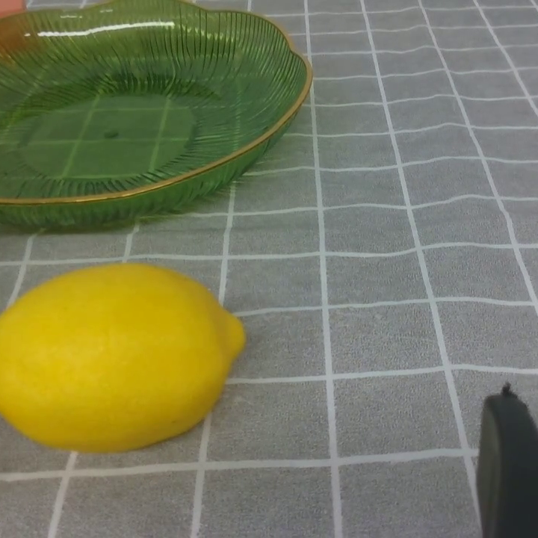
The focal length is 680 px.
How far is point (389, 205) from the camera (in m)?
0.357
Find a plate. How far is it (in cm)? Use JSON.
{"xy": [91, 113], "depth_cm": 43.8}
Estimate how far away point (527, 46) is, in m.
0.496
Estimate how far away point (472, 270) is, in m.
0.317
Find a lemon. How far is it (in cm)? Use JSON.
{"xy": [104, 356], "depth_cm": 21.6}
